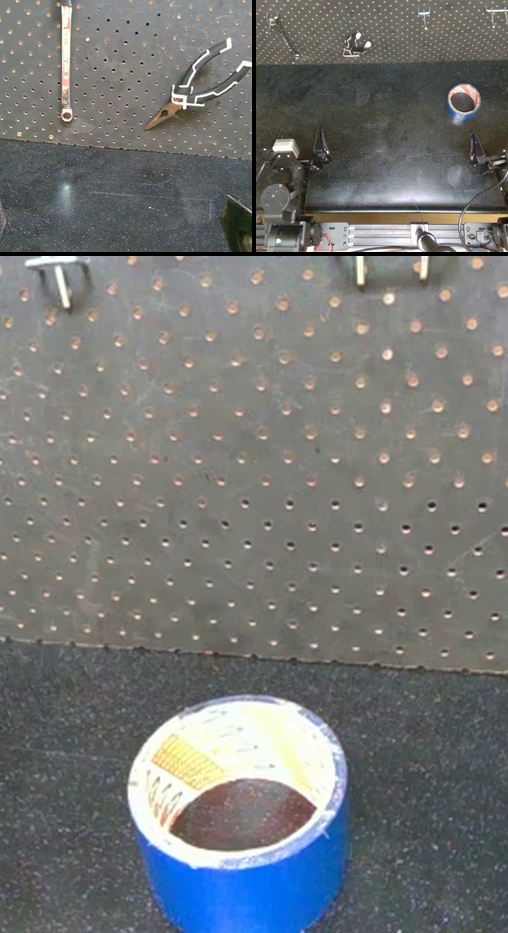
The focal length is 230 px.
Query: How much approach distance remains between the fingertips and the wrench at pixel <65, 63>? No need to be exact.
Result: 25 centimetres
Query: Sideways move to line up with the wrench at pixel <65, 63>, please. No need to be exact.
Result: 7 centimetres left
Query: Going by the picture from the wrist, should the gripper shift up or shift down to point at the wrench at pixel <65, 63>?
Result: Up
